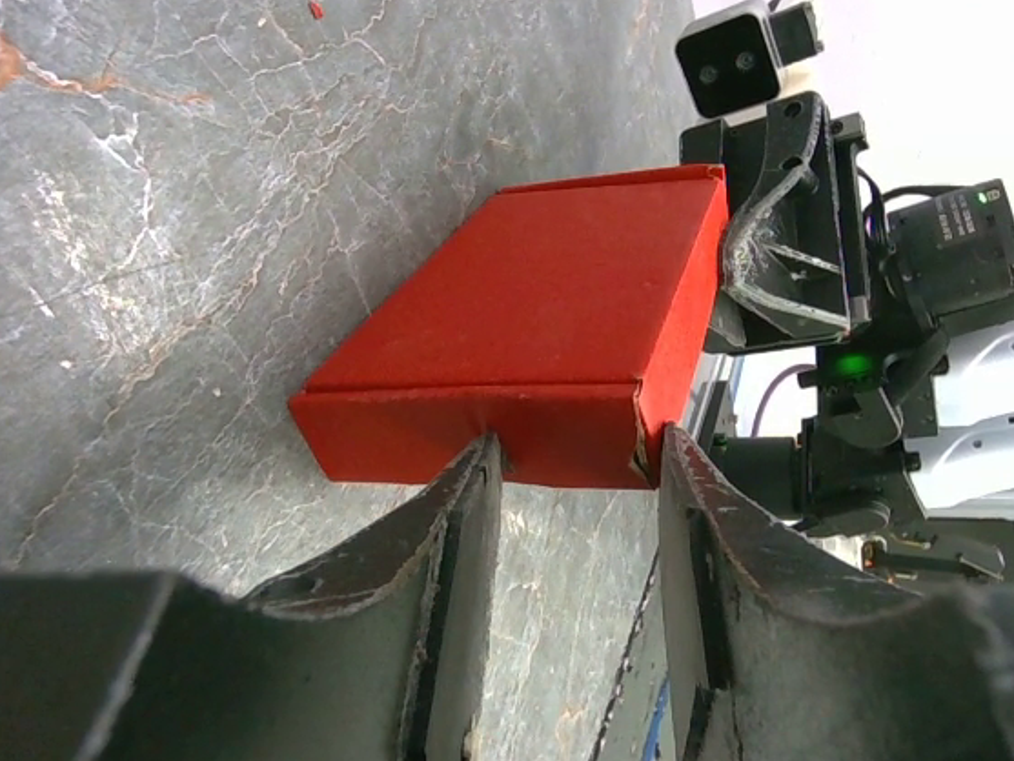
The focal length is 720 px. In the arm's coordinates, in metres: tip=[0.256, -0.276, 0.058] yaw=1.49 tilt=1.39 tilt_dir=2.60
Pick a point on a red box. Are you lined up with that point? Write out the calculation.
Red box: at (550, 330)
Going straight down, the gripper lands at: (573, 448)
Gap right in the picture ≈ 0.003 m
Gap up in the picture ≈ 0.027 m
Picture right, in the arm's axes = (cos(yaw), sin(yaw)) = (cos(1.49), sin(1.49)) = (0.081, 0.997)
Picture up, in the arm's axes = (-sin(yaw), cos(yaw)) = (-0.997, 0.081)
Move = gap right × picture right + gap up × picture up = 0.003 × (0.081, 0.997) + 0.027 × (-0.997, 0.081) = (-0.027, 0.005) m
Target = tip + move = (0.256, -0.276) + (-0.027, 0.005) = (0.229, -0.271) m
Distance to move = √((-0.027)² + 0.005²) = 0.027 m
Lined up (within 0.02 m)? 0.027 ≥ 0.02, so no
